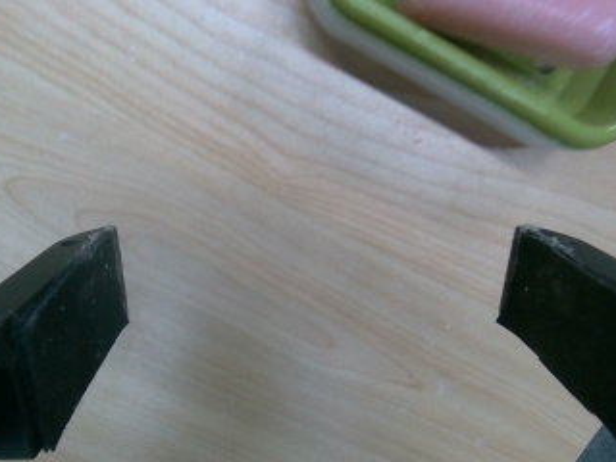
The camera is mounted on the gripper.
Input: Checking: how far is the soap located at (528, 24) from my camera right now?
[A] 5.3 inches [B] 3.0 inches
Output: [A] 5.3 inches
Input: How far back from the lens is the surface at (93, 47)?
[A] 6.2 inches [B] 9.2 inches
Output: [A] 6.2 inches
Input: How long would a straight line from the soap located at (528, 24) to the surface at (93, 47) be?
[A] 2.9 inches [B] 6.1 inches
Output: [B] 6.1 inches
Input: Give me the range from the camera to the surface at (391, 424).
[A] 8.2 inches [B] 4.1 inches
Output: [A] 8.2 inches
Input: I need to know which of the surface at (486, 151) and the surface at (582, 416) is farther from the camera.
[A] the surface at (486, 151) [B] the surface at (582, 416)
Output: [B] the surface at (582, 416)
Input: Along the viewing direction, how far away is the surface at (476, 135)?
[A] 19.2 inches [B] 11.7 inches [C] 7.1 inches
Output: [C] 7.1 inches
